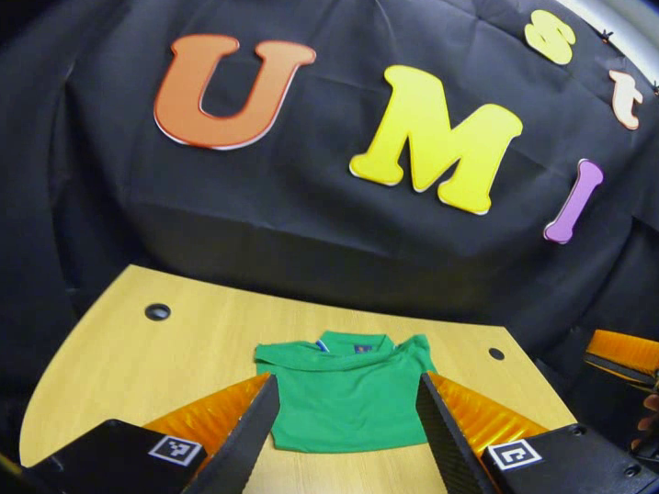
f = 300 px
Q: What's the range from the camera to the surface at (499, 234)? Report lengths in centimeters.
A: Roughly 62.0 cm
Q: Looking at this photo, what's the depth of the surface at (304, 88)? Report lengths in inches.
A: Roughly 19.2 in
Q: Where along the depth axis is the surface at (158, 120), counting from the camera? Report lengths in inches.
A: Roughly 18.8 in
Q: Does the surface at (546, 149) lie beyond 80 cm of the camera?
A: No
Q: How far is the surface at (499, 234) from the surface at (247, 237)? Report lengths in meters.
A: Roughly 0.576 m
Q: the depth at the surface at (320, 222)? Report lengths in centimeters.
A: Roughly 59.3 cm
